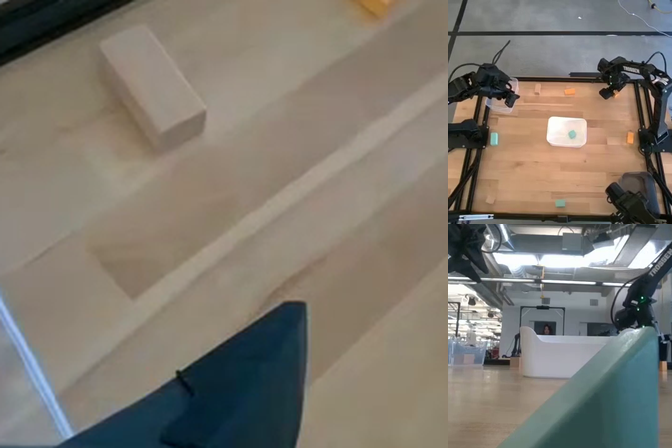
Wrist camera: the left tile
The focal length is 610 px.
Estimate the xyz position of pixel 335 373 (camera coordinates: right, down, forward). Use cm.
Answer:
(6.2, 8.3, 33.5)

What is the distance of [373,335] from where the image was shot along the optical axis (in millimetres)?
343

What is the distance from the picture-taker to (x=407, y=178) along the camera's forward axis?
37.9cm

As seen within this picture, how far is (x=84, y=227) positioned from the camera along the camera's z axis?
1.144 feet

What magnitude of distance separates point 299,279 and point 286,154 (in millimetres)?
79

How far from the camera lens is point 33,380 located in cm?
32.1

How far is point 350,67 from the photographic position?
0.402 metres

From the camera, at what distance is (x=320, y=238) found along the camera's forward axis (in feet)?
1.180

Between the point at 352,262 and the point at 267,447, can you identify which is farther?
the point at 352,262

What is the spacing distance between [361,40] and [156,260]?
0.205 meters

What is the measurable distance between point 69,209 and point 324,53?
187 mm

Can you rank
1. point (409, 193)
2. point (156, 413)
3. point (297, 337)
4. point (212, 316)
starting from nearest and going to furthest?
point (156, 413), point (297, 337), point (212, 316), point (409, 193)

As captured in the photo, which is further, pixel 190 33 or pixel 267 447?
pixel 190 33

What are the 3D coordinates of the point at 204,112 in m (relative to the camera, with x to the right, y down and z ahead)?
(-0.009, -0.062, 0.351)

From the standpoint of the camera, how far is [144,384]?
324 millimetres

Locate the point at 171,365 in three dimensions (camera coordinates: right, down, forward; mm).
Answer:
(-25, 73, 329)

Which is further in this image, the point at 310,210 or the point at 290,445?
the point at 310,210

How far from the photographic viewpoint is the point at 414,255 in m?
0.362

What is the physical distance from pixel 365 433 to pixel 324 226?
121mm

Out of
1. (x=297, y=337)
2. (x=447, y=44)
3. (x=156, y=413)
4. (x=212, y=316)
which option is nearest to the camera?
(x=156, y=413)

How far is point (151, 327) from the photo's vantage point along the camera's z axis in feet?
1.097

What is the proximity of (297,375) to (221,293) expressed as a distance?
254 millimetres

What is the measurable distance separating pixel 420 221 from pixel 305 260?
0.080 metres
